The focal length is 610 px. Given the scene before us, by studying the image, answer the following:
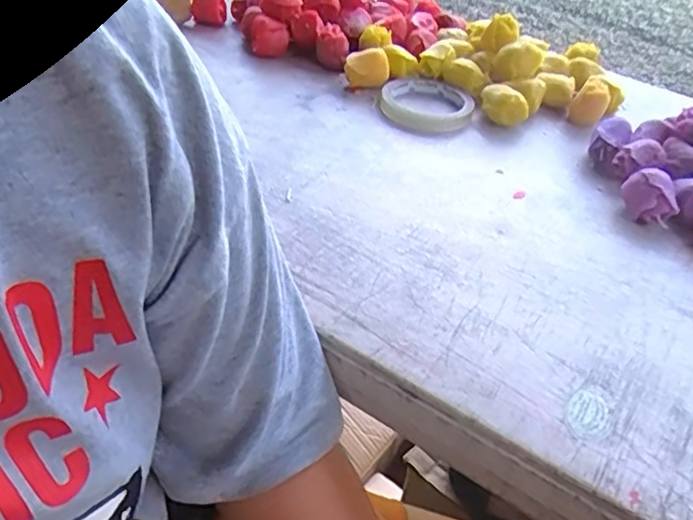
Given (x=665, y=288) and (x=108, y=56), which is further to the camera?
(x=665, y=288)

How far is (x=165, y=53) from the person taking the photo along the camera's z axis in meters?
0.230

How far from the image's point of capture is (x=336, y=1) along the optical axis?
681mm

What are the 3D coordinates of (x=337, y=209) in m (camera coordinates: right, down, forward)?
(-0.007, -0.038, 0.460)

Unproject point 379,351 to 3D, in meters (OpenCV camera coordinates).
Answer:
(0.020, 0.055, 0.365)

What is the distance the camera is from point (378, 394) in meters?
0.366

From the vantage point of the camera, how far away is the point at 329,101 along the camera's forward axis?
1.952 feet

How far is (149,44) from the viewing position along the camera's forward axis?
222mm

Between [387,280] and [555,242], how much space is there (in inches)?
5.50

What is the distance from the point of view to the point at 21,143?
19.8cm

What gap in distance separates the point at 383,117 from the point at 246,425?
349 mm

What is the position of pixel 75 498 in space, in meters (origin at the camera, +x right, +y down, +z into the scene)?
(-0.107, 0.094, 0.241)

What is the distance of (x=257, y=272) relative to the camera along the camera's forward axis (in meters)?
0.295

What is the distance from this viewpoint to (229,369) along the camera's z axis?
0.305 m

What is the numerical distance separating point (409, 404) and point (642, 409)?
0.132 meters

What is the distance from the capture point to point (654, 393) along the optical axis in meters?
0.356

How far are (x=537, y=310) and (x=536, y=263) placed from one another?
0.152 feet

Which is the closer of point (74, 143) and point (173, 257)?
point (74, 143)

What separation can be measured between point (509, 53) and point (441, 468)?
0.439 metres

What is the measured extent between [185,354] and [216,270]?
0.178ft

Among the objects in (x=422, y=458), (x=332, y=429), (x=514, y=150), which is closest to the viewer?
(x=332, y=429)

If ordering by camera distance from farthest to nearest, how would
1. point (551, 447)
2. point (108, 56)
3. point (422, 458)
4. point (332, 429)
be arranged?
point (422, 458) > point (332, 429) > point (551, 447) > point (108, 56)

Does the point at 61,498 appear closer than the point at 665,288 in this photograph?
Yes
